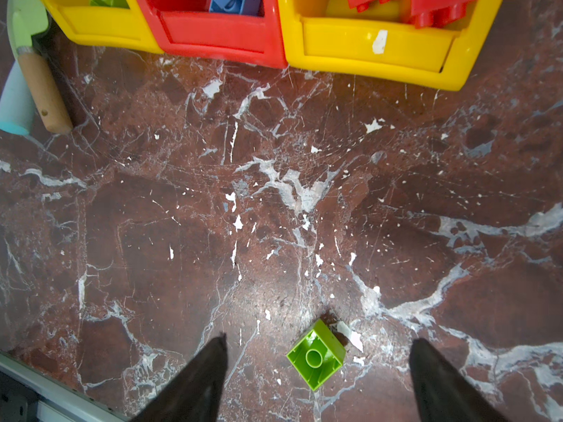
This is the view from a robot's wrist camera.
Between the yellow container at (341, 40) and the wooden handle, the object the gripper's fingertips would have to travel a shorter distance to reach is the yellow container.
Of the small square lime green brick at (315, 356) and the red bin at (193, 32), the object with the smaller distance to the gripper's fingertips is the small square lime green brick.
